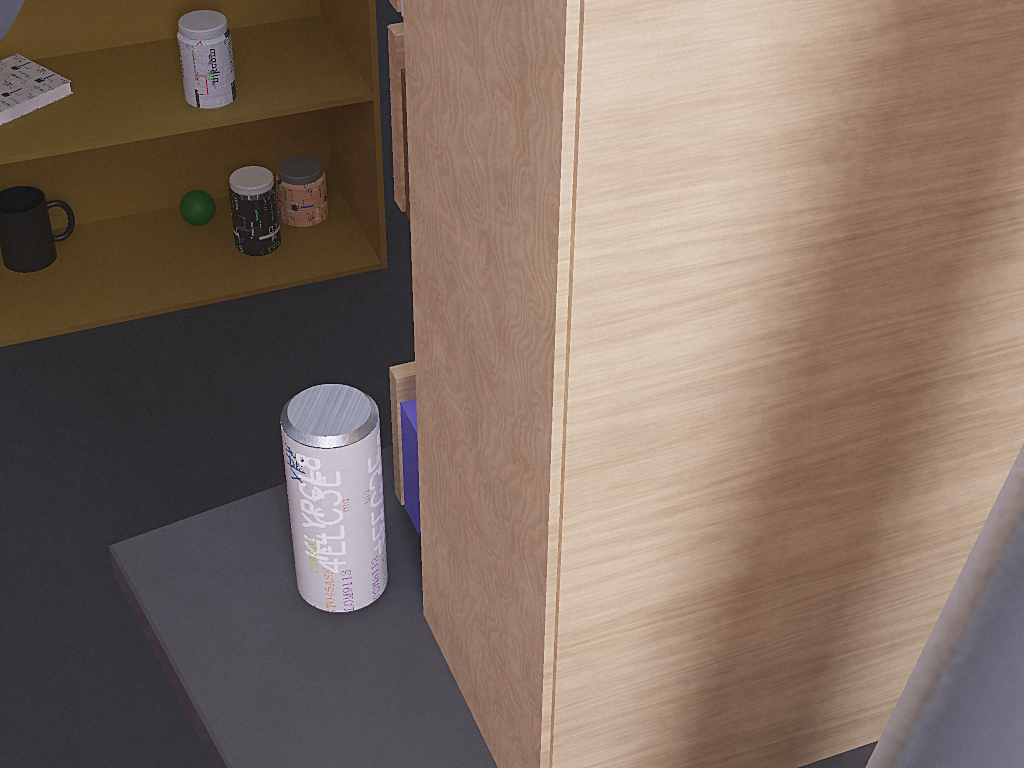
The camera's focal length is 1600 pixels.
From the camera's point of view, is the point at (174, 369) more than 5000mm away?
No.
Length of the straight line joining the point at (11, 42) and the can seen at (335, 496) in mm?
1701
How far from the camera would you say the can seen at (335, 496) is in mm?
868
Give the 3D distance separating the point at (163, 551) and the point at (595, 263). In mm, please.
474
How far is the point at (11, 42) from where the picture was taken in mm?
2344
